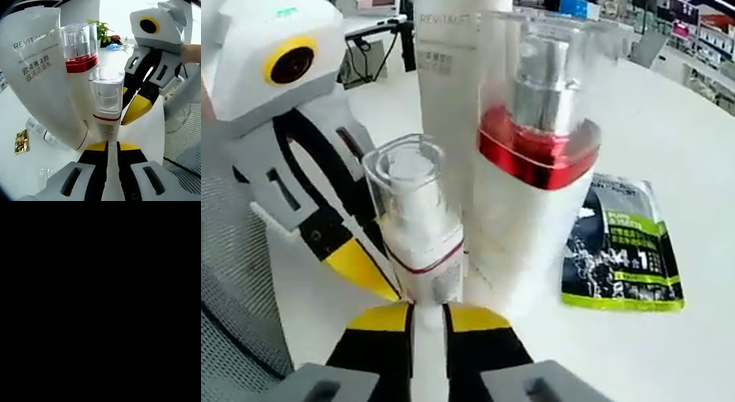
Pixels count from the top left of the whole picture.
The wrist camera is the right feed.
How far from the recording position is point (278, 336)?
5.61 inches

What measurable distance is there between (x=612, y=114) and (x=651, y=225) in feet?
0.828

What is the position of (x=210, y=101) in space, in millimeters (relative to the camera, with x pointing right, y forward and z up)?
(-114, 69, 43)

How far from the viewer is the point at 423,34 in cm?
10.1

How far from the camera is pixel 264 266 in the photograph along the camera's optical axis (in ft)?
0.602

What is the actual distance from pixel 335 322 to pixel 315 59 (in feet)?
0.533

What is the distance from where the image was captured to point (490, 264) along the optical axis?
11.6cm

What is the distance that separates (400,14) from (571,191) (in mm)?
576

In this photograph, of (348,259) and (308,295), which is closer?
(348,259)

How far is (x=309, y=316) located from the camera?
15.1 centimetres

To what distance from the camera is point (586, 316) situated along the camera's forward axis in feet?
0.522

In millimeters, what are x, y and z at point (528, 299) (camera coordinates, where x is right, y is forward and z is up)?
(35, 141, -56)

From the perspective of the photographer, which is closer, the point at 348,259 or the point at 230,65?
the point at 230,65

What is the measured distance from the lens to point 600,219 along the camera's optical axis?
0.218 m

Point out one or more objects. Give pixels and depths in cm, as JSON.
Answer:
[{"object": "green-black sachet", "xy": [622, 241], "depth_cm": 19.9}, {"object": "tall white tube", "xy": [452, 20], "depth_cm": 8.5}, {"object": "red collar", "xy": [538, 139], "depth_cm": 7.4}]

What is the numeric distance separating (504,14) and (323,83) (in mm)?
105

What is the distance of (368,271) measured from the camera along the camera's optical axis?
132mm

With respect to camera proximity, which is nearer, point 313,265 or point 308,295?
point 308,295
